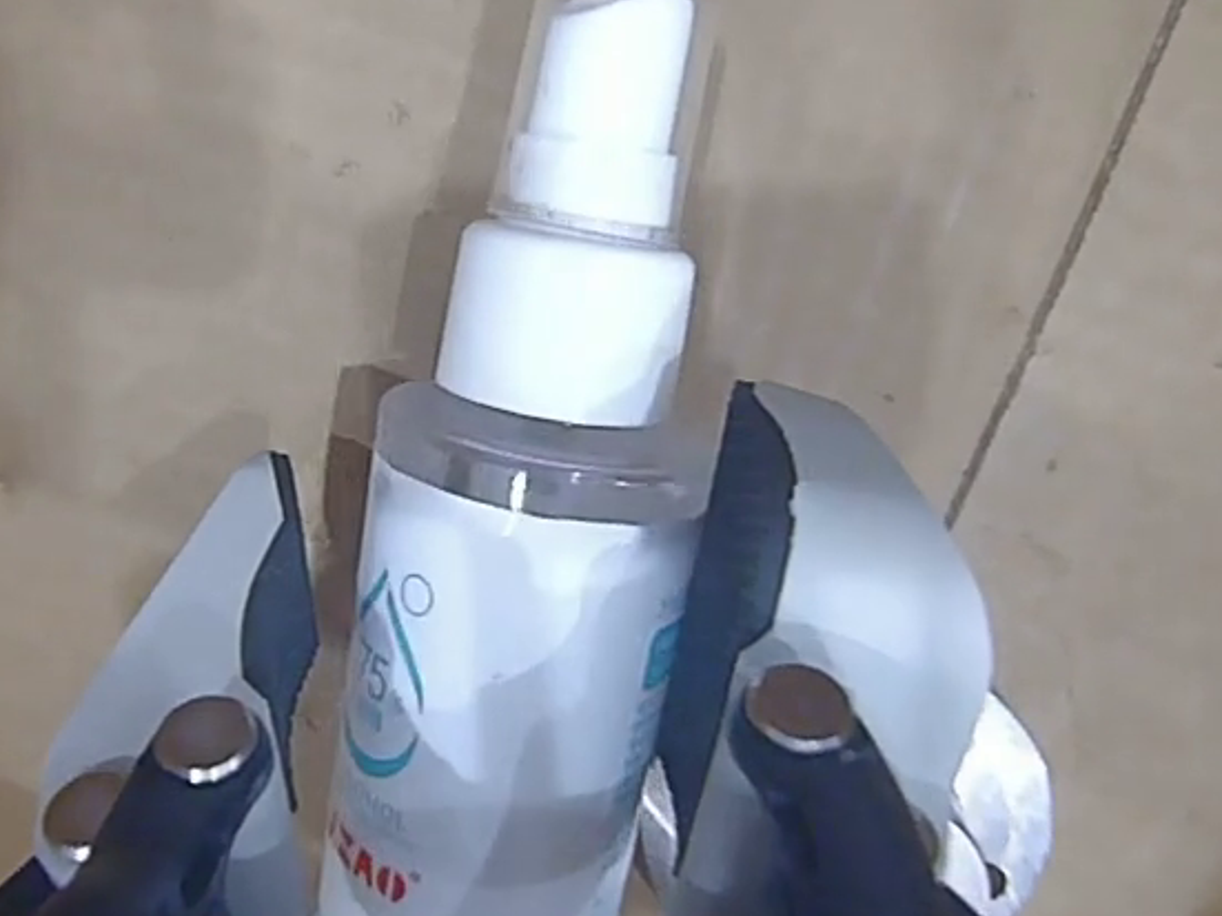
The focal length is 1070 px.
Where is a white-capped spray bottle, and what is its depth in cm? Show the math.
Location: (535, 484)
Edge pixels: (367, 529), (688, 571)
Size in pixels = √((688 - 367)² + (571 - 529)²) = 324 px
Real size ≈ 3.4 cm
Depth = focal length × real size / size in pixels = 1070 × 3.4 / 324 = 11.2 cm
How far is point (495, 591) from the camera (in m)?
0.11
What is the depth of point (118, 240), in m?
0.13
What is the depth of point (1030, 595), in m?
0.14
